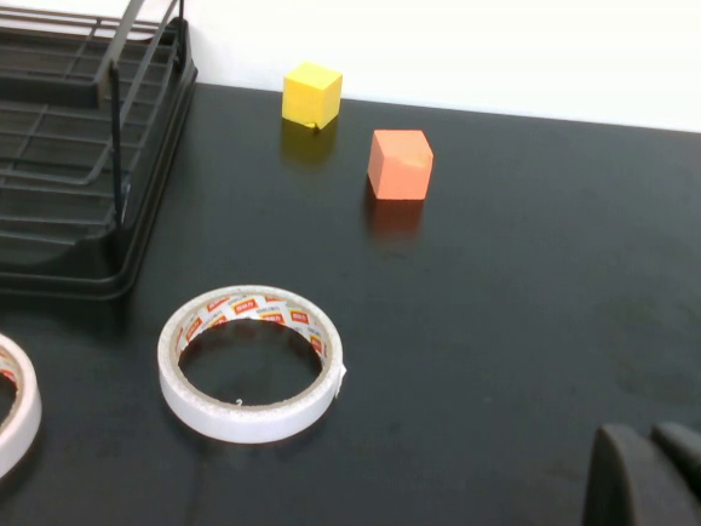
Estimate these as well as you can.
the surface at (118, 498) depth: 33.6 cm
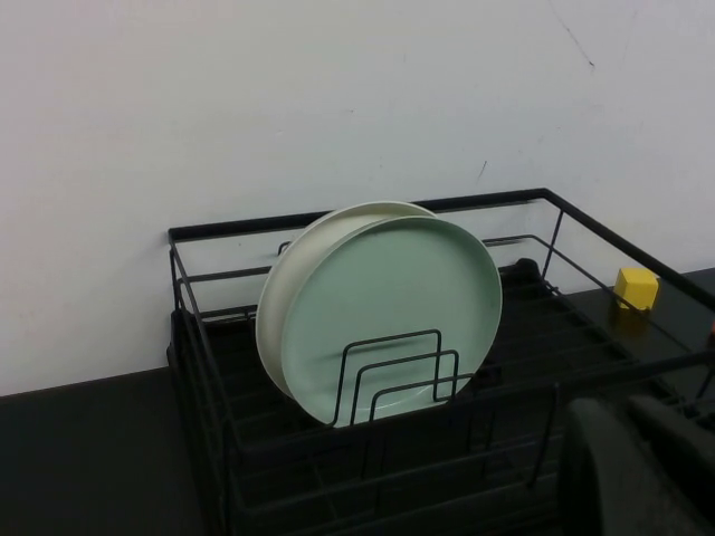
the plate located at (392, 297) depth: 56.5 cm
